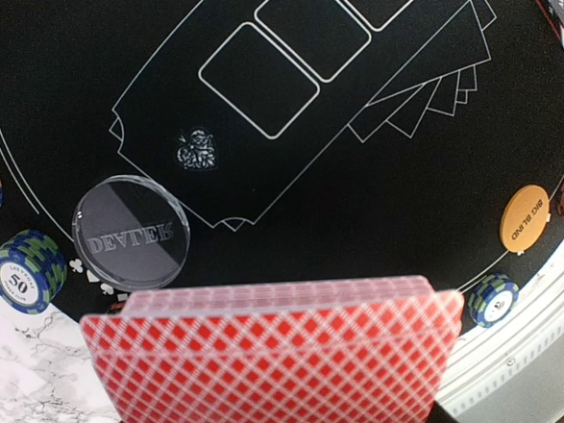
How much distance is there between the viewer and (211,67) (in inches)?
5.05

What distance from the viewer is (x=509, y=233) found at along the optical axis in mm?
180

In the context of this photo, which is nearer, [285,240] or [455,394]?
[285,240]

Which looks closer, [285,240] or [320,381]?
[320,381]

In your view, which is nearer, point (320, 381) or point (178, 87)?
point (320, 381)

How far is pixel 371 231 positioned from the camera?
167 millimetres

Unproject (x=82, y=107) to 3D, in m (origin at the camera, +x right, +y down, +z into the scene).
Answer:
(-0.092, -0.048, 0.125)

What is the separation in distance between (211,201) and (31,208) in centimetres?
10.1

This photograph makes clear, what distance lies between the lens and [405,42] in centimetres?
13.3

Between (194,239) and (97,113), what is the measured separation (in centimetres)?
7.7

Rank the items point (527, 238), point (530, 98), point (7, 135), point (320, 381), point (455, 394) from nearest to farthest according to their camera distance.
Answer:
point (320, 381) → point (7, 135) → point (530, 98) → point (527, 238) → point (455, 394)

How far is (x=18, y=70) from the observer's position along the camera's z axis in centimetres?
11.2

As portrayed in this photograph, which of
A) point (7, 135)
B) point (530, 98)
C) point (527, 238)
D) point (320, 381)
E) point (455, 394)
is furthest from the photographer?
point (455, 394)

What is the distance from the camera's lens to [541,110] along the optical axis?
0.153 meters

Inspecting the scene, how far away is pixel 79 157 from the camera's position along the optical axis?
13.3cm

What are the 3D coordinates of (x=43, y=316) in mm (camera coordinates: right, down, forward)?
(-155, 68, 165)

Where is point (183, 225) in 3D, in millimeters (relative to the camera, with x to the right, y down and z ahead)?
(-46, 6, 146)

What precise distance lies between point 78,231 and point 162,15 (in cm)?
10.8

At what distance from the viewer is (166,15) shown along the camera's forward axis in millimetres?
117

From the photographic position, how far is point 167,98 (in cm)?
13.0

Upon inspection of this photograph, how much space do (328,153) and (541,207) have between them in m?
0.162

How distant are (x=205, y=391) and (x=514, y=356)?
347 millimetres

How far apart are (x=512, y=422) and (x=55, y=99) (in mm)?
628
